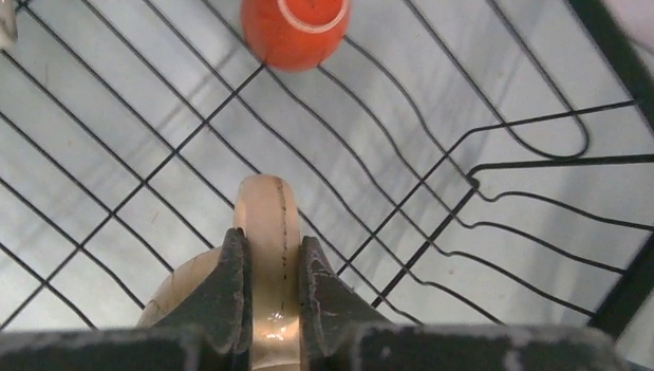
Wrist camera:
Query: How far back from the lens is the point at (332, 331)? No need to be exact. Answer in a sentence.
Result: From the viewpoint of this photo, the point at (332, 331) is 7 centimetres away.
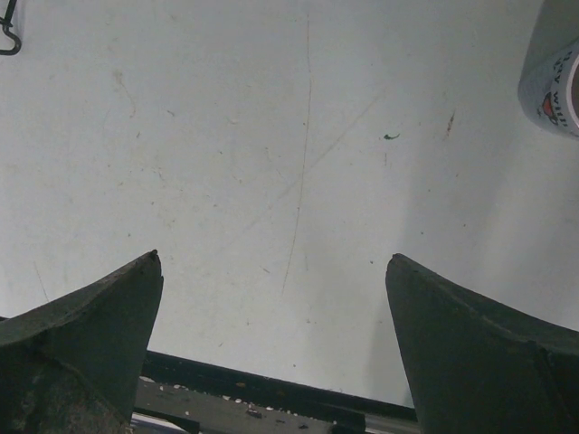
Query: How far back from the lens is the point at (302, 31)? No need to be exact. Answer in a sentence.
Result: From the viewpoint of this photo, the point at (302, 31) is 31 centimetres away.
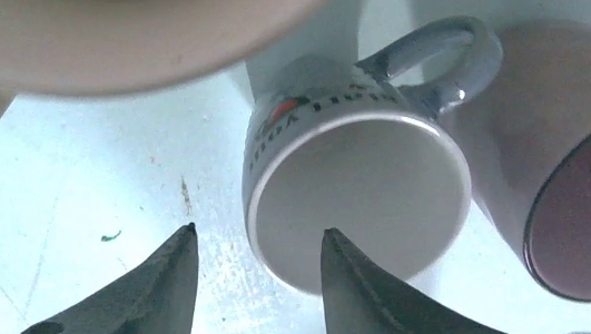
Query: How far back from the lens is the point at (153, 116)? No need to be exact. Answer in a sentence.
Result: From the viewpoint of this photo, the point at (153, 116) is 21 centimetres away.
